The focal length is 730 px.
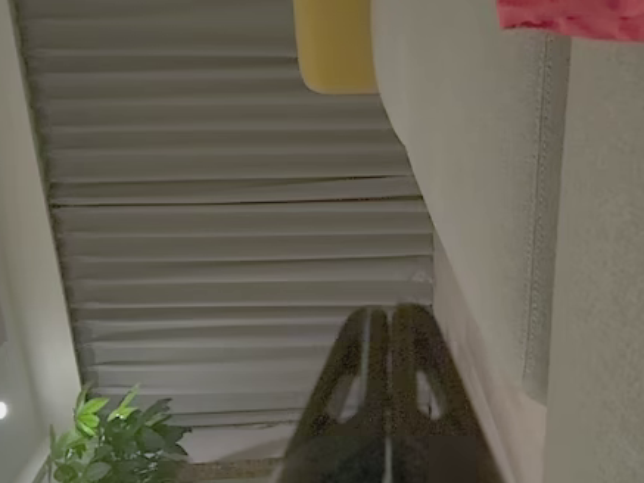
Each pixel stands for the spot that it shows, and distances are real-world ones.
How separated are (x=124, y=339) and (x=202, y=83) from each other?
1540mm

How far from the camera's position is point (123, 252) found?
4.07 metres

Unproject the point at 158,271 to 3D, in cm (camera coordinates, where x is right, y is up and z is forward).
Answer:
(-89.8, -17.0, 409.6)

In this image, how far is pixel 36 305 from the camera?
412.7cm

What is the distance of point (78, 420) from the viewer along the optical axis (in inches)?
144.11

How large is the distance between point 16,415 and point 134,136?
5.605 feet

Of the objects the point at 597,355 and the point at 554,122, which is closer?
the point at 597,355

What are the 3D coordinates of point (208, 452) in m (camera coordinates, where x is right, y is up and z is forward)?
(-0.630, -1.184, 4.073)

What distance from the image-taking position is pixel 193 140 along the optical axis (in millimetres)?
3842

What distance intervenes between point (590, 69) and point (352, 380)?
28.6 cm

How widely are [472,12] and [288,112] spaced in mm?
3150

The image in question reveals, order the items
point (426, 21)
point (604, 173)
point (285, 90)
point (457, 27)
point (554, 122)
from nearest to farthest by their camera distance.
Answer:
point (604, 173)
point (554, 122)
point (457, 27)
point (426, 21)
point (285, 90)

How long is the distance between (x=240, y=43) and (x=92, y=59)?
0.74m

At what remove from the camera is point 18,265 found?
4.05m

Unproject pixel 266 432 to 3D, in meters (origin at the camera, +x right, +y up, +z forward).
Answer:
(-0.331, -1.139, 4.323)

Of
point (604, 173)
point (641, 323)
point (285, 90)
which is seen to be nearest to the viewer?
point (641, 323)

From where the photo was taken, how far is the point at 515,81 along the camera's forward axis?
59.8cm

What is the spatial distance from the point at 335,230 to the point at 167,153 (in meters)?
0.96

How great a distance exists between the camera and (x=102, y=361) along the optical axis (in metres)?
4.29

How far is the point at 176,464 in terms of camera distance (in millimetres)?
3707

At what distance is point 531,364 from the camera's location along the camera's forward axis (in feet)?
2.13

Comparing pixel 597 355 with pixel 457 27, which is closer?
pixel 597 355
